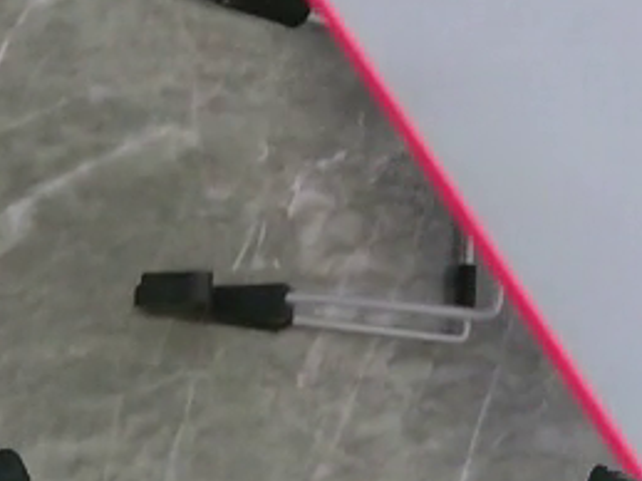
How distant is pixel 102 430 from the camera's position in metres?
0.41

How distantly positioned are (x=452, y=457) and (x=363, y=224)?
0.424 ft

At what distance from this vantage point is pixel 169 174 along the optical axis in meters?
0.45

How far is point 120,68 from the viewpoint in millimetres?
446

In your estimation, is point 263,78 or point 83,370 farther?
point 263,78

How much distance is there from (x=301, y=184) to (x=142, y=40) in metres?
0.10

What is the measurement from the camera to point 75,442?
0.41 m

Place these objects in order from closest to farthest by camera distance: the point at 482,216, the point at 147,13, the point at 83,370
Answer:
the point at 482,216
the point at 83,370
the point at 147,13

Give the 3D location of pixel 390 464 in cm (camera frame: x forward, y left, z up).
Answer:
(47.8, -3.5, -11.3)

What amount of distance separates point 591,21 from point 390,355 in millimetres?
215

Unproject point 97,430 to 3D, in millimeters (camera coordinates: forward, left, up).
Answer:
(413, 96, -82)

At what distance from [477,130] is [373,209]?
0.487 feet

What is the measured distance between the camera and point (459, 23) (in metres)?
0.36

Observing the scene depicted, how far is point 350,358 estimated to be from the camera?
47.7 centimetres

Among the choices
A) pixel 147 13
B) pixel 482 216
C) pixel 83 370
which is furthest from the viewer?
pixel 147 13

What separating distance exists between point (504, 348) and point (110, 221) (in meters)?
0.22

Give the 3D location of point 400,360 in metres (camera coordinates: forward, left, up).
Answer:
(0.491, -0.041, -0.062)

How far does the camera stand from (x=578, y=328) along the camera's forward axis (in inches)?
12.95

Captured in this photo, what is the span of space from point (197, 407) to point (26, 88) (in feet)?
0.51

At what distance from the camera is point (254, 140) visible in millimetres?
472

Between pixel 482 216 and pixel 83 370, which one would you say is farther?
pixel 83 370

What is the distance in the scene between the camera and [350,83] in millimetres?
504
